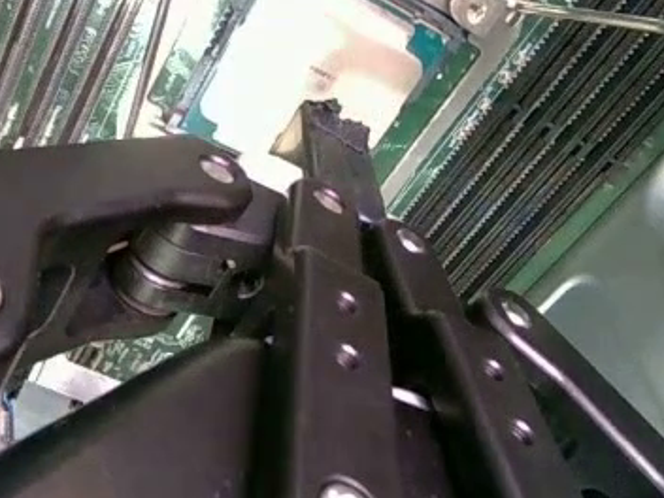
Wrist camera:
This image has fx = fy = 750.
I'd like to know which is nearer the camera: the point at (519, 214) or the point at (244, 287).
The point at (244, 287)
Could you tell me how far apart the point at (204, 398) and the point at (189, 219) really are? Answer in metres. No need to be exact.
0.04m
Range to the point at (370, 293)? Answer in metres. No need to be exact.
0.10m
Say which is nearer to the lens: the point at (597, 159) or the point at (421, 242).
The point at (421, 242)
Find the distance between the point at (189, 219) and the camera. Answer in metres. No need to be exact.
0.11m
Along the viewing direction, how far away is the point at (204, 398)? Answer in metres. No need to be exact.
0.08m
